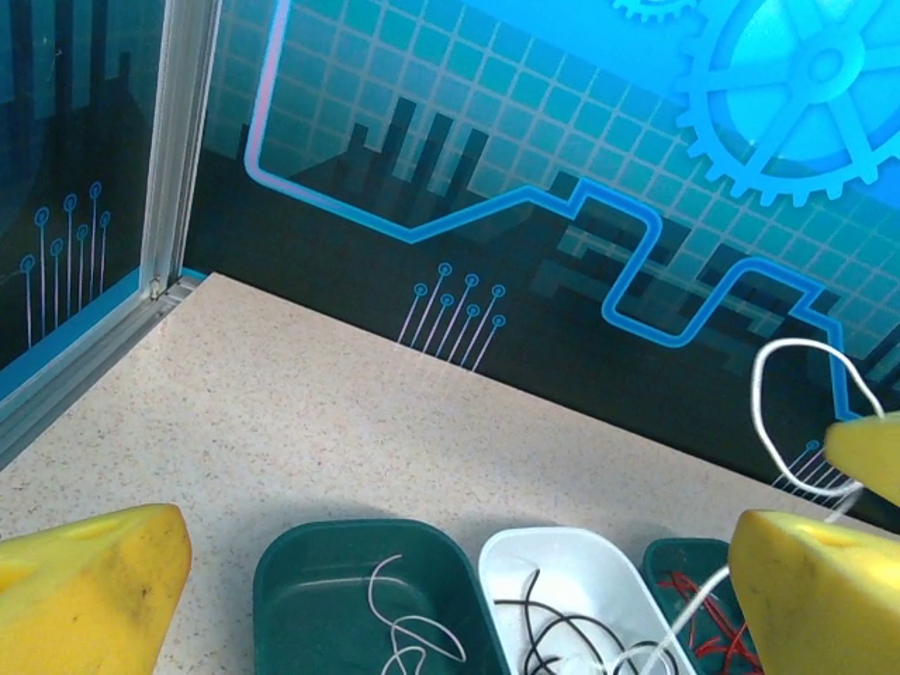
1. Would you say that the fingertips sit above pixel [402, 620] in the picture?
yes
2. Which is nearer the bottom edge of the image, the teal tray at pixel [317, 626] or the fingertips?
the teal tray at pixel [317, 626]
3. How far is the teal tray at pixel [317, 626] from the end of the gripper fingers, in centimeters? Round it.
about 37 centimeters
